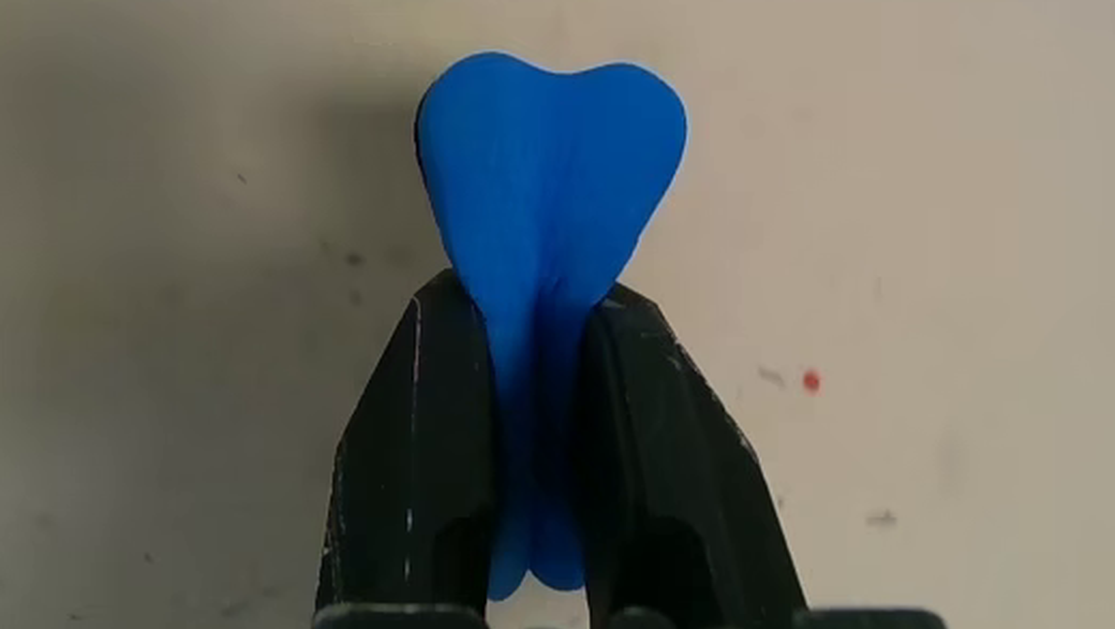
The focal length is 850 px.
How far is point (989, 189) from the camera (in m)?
0.15
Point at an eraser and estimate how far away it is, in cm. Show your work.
Location: (552, 192)
Edges: (552, 71), (552, 584)
Apparent span = 584 - 71 = 513 px
True span ≈ 6.8 cm
Distance from the camera = focal length · true span / apparent span = 850 · 6.8 / 513 = 11.3 cm
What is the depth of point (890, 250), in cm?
14.7
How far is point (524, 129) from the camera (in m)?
0.11
